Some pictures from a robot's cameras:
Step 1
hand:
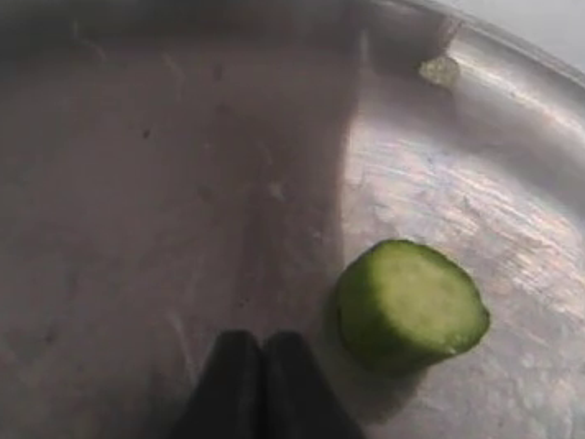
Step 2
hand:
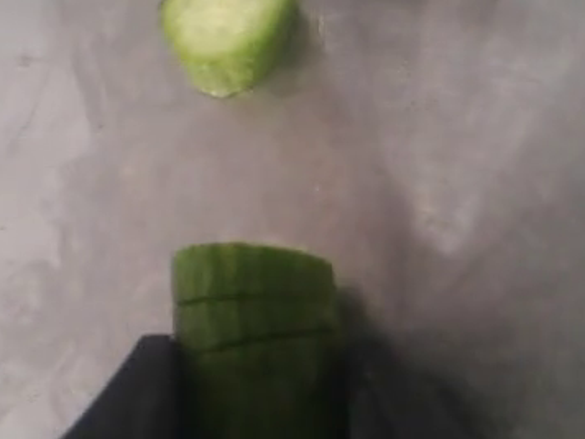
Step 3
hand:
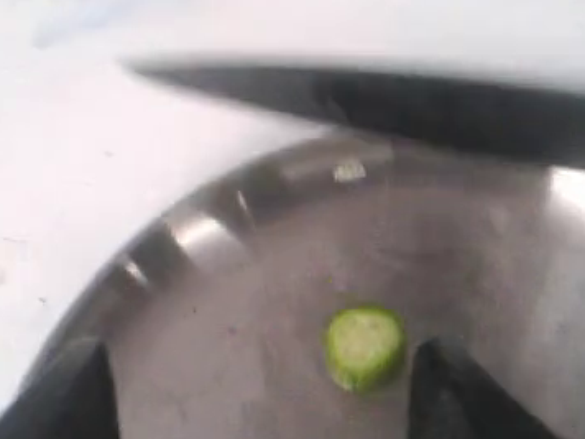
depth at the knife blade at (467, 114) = 28.4 cm
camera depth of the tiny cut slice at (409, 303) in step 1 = 12.8 cm
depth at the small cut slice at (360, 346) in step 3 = 24.7 cm
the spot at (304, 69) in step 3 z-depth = 30.6 cm
